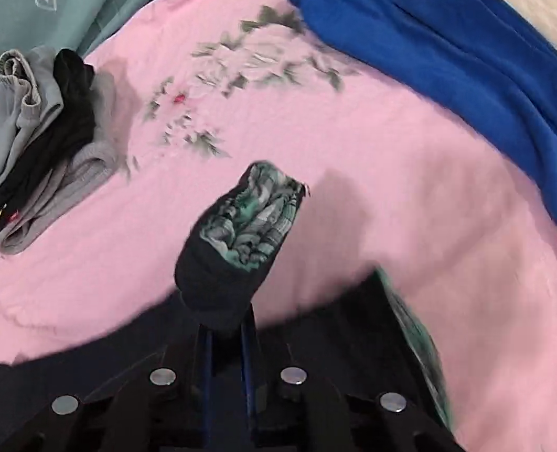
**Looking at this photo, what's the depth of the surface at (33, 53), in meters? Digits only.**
0.267

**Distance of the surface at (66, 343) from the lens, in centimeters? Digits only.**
28.7

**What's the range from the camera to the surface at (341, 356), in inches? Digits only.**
7.6

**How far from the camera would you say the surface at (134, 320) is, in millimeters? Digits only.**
260

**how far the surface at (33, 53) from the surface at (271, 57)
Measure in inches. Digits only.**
11.7

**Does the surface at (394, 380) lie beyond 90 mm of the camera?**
Yes.

